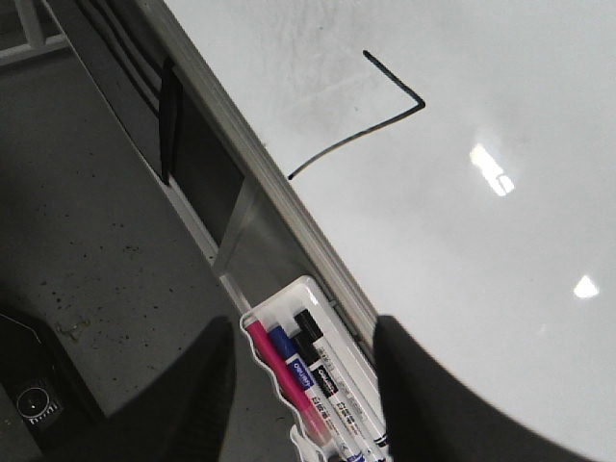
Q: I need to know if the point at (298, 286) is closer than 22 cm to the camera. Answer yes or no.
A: no
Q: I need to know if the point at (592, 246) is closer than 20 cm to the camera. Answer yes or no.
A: no
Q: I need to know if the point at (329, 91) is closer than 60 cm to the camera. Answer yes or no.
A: yes
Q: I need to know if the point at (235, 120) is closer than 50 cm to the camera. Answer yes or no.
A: yes
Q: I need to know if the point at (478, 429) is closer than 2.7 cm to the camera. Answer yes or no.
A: no
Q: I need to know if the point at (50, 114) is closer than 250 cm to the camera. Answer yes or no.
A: yes
